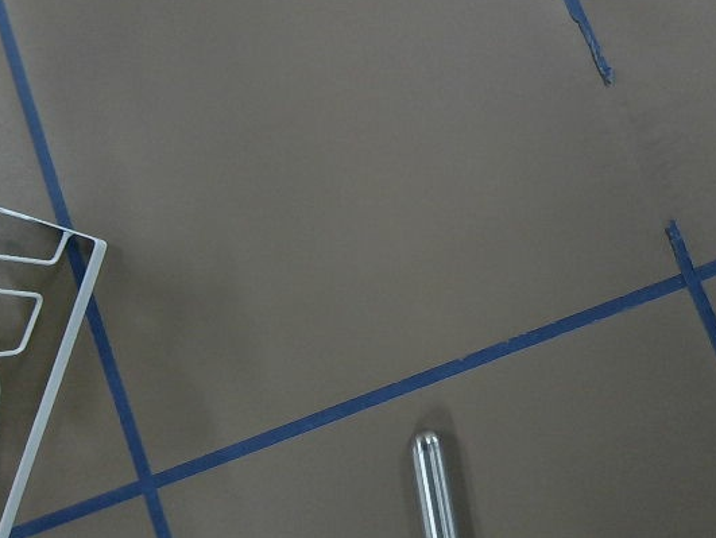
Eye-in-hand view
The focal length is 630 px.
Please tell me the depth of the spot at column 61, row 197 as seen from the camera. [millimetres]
Depth: 469 mm.
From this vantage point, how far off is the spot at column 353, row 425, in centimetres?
43.4 cm or so.
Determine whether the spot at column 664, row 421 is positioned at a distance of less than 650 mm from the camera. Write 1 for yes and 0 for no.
1
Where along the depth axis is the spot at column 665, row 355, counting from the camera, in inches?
Somewhere near 16.5 in.
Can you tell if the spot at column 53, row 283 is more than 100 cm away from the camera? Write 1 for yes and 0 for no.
0
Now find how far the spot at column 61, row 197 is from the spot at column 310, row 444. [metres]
Somewhere around 0.257 m.
